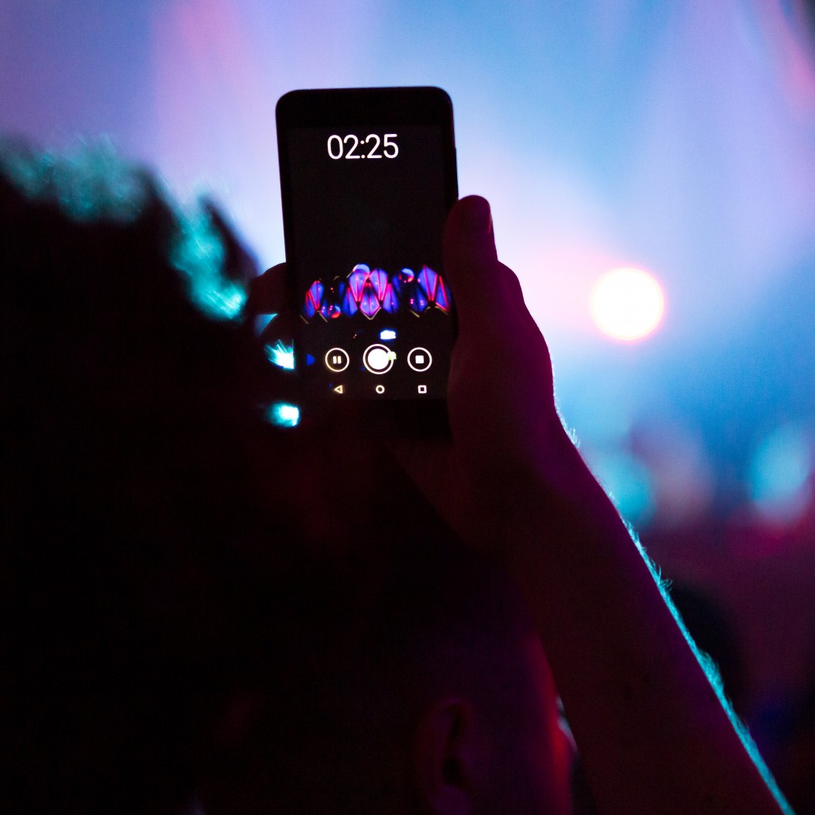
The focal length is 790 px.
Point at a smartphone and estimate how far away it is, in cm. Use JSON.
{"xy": [369, 252], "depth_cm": 33.3}
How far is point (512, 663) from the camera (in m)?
0.334
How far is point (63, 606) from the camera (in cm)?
21.8
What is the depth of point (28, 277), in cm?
22.5
